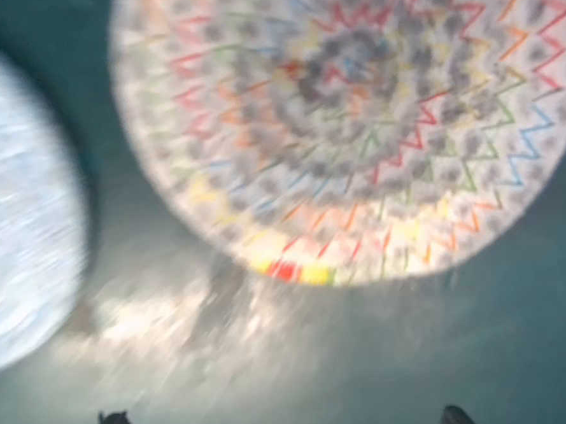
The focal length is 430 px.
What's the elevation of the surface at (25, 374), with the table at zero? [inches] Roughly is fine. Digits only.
0
